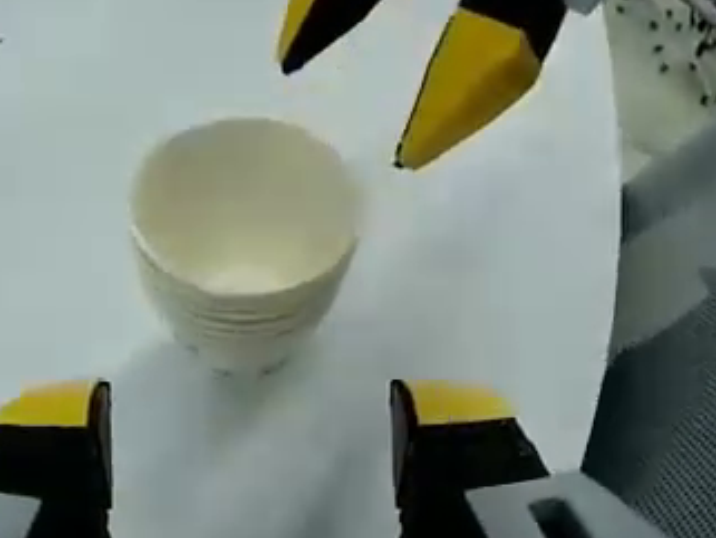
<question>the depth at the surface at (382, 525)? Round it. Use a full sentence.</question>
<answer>Looking through the camera, the surface at (382, 525) is about 0.21 m away.</answer>
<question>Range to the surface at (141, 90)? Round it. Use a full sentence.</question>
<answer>The distance between the lens and the surface at (141, 90) is 0.33 m.</answer>
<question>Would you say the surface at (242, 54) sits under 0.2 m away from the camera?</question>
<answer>no</answer>
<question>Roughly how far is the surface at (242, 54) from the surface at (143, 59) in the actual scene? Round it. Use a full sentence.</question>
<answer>A string stretched from the surface at (242, 54) to the surface at (143, 59) would measure 0.09 m.</answer>
